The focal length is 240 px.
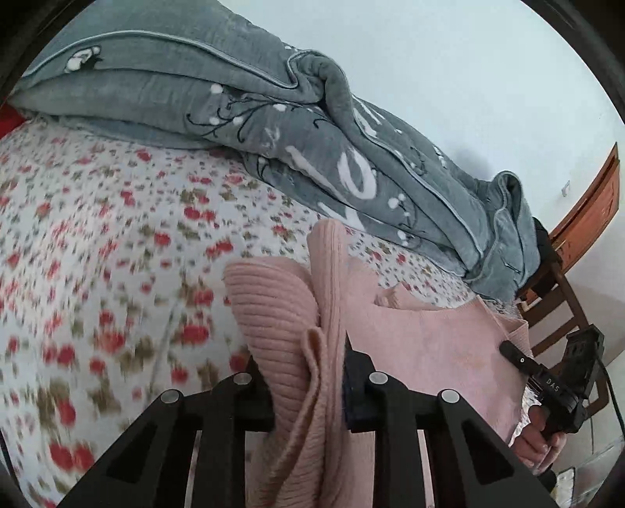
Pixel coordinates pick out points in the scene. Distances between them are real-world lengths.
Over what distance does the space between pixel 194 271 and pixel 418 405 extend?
214 millimetres

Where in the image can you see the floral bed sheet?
(98, 235)

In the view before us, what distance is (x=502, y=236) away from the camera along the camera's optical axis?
0.510 m

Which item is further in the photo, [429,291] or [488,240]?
[488,240]

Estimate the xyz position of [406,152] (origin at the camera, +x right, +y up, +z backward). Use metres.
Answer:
(0.204, 0.249, -0.431)

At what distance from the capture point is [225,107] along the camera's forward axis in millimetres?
273

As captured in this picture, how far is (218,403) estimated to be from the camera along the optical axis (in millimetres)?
66

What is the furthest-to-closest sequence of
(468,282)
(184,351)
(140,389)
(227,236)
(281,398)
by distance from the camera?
(468,282)
(227,236)
(184,351)
(140,389)
(281,398)

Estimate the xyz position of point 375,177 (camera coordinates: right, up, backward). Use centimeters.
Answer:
(11.6, 16.5, -38.8)

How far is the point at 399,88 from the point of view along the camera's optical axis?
1.672ft

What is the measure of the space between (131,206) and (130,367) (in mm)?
181

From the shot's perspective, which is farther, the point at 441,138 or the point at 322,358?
the point at 441,138

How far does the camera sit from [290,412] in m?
0.075

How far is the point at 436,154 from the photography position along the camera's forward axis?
592 mm

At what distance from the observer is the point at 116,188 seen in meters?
0.211

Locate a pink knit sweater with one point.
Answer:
[422,336]

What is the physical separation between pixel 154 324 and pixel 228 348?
6.6cm

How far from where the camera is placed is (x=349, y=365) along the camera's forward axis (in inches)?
3.53

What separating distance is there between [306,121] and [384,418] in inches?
14.51

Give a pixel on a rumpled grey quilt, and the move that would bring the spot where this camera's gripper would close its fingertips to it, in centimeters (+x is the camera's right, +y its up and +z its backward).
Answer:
(234,98), offset (-10.8, 28.9, -14.3)

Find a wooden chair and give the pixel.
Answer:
(566, 297)
